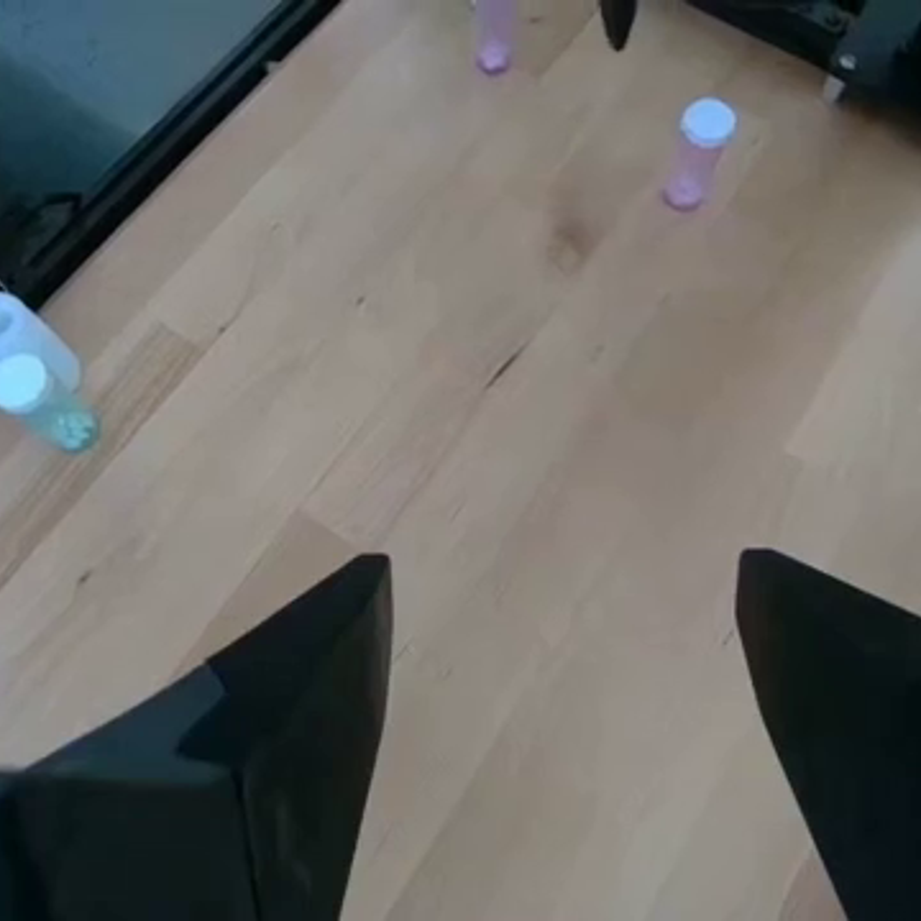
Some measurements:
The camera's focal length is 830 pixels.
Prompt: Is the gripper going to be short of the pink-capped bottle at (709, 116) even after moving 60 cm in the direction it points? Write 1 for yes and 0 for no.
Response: 0

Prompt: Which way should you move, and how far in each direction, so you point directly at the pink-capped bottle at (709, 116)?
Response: Translate 9.9 cm right and 7.1 cm up.

